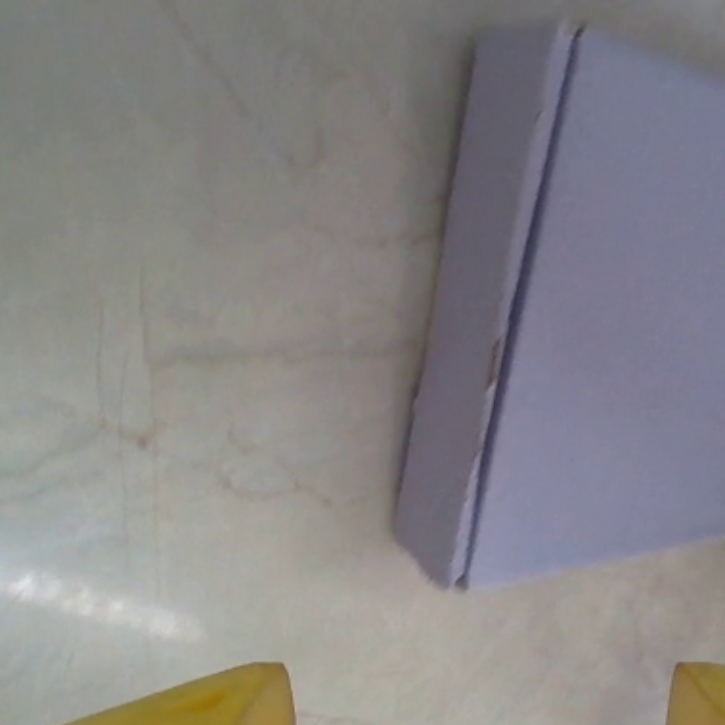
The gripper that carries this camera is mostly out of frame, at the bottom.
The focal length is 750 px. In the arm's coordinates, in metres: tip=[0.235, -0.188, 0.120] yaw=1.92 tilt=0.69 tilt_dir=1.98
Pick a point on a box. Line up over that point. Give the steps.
Box: at (697, 322)
Spot straight below the gripper: (183, 436)
Offset right in the picture ≈ 0.129 m
Offset up in the picture ≈ 0.010 m
Picture right, in the arm's axes = (cos(yaw), sin(yaw)) = (cos(1.92), sin(1.92)) = (-0.342, 0.940)
Picture up, in the arm's axes = (-sin(yaw), cos(yaw)) = (-0.940, -0.342)
Move = offset right * picture right + offset up * picture up = 0.129 * (-0.342, 0.940) + 0.010 * (-0.940, -0.342) = (-0.054, 0.118) m
Target = tip + move = (0.235, -0.188) + (-0.054, 0.118) = (0.181, -0.070) m
Length of the move = sqrt((-0.054)^2 + 0.118^2) = 0.130 m
Lined up before moving (within 0.02 m)? 0.130 >= 0.02, so no
